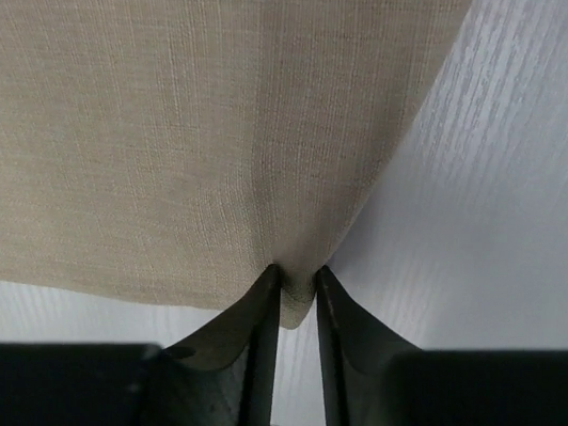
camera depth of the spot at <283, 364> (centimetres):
18.3
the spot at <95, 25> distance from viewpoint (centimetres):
12.0
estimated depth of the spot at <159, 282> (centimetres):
17.0
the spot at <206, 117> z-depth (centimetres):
12.9
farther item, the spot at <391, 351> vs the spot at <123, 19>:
spot at <123, 19>
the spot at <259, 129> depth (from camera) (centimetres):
12.6
